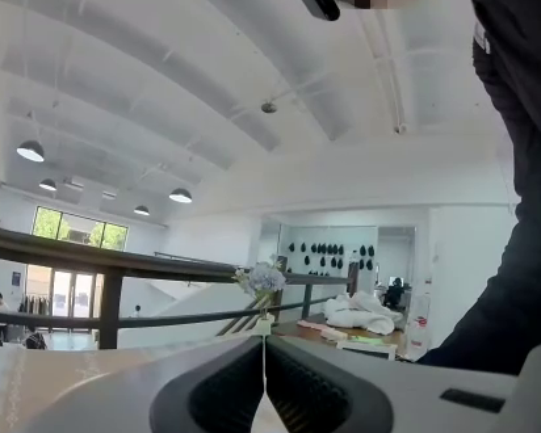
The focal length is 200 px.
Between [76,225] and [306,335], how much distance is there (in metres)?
7.419

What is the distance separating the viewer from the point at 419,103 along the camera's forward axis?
2359 millimetres

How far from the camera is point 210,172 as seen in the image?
5587mm

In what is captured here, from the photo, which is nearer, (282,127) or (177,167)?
(282,127)

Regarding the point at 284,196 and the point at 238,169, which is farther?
the point at 238,169

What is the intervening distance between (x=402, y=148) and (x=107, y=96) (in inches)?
211.12

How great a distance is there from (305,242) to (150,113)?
4.944 meters

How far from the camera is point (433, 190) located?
248.7cm

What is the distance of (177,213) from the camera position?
6.431 m

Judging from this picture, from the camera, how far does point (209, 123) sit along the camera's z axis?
12.647 feet

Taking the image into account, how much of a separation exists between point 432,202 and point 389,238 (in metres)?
2.715

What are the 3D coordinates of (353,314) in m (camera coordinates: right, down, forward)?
(0.521, 0.591, 1.085)

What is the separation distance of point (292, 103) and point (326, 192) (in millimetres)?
1605

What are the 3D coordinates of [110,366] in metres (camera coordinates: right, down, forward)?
(-0.367, 0.334, 0.298)

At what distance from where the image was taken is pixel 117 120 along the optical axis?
132.46 inches

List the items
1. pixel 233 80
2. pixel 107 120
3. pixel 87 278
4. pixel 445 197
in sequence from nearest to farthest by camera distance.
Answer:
pixel 445 197 → pixel 233 80 → pixel 107 120 → pixel 87 278

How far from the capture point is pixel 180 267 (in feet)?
2.244

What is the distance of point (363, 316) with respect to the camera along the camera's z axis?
3.468 feet

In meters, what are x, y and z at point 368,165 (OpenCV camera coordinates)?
(1.655, -0.884, 3.213)

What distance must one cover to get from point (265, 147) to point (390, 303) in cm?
494.3

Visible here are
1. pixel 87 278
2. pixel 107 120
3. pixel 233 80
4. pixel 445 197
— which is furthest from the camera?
pixel 87 278

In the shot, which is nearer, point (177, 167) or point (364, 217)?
point (364, 217)

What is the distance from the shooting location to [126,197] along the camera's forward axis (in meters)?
5.540
